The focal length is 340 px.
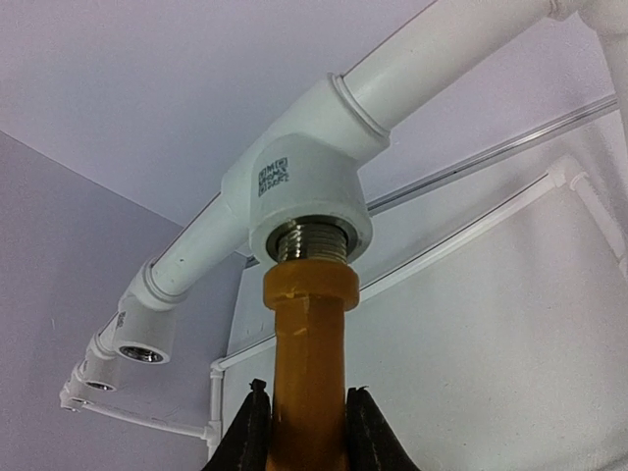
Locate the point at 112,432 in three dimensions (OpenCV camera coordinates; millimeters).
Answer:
(-469, 472, 627)

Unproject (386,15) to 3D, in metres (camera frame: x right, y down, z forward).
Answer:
(0.099, -0.277, 0.355)

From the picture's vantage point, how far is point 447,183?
554 millimetres

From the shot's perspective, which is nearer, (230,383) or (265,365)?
(265,365)

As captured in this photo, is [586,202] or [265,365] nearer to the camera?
[586,202]

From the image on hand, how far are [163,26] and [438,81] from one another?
46.6 cm

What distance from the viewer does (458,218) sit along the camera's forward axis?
507 mm

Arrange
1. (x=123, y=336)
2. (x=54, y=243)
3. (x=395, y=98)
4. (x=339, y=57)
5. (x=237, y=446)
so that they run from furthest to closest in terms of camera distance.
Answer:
(x=54, y=243) → (x=339, y=57) → (x=123, y=336) → (x=395, y=98) → (x=237, y=446)

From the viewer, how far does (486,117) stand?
464mm

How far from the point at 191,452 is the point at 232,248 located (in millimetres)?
870

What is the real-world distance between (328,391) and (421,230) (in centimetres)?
51.9

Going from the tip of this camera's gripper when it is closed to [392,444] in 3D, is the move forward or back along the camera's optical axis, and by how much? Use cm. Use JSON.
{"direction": "back", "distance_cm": 3.0}

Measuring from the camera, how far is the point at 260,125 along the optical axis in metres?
0.557

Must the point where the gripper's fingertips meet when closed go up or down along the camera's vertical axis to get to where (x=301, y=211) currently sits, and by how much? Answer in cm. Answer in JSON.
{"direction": "up", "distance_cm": 5.8}

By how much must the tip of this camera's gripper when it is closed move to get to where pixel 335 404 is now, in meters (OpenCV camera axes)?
(0.005, -0.008, -0.015)

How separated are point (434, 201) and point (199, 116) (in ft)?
1.443

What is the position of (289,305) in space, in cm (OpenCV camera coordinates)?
(-0.5, 1.9, 9.0)

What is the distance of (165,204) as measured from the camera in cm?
83.9

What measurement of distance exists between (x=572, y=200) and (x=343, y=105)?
435 mm

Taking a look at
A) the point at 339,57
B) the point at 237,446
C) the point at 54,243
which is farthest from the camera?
the point at 54,243

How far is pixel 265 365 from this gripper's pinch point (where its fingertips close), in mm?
682

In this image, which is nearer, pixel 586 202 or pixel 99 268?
pixel 586 202

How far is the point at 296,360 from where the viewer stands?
0.084 m

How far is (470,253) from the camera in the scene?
1.526ft

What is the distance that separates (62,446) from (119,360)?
1.837 ft

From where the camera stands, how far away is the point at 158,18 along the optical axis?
1.246 ft

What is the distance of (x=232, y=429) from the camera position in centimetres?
7.1
